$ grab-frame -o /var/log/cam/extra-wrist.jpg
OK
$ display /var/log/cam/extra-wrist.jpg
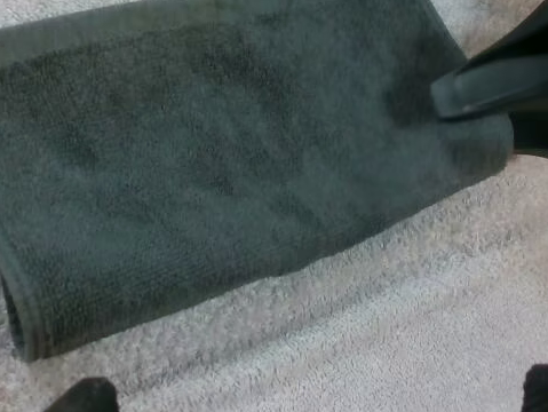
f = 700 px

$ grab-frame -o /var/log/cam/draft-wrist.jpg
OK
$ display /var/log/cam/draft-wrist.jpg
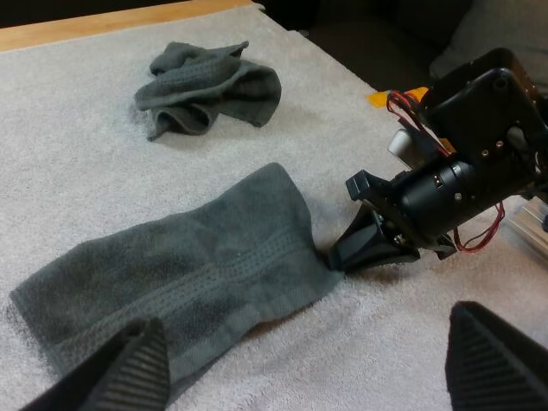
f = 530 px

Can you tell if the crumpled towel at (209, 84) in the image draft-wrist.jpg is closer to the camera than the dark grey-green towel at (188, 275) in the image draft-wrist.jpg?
No.
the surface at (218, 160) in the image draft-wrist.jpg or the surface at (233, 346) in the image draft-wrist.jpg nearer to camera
The surface at (233, 346) in the image draft-wrist.jpg is the nearer one.
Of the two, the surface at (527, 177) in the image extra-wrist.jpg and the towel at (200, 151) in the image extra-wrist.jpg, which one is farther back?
I think the surface at (527, 177) in the image extra-wrist.jpg.
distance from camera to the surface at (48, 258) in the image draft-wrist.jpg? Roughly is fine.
445 mm or so.
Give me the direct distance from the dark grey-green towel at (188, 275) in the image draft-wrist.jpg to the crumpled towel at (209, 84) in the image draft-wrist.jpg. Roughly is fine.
Just about 244 mm.
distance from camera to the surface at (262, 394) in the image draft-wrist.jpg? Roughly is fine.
Maybe 403 mm.
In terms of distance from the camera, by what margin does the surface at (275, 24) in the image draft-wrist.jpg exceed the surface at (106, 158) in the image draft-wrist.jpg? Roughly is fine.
301 mm.
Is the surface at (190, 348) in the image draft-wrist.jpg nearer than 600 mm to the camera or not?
Yes.
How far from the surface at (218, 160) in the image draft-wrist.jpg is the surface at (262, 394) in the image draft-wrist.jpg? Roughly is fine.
It comes to 265 mm.
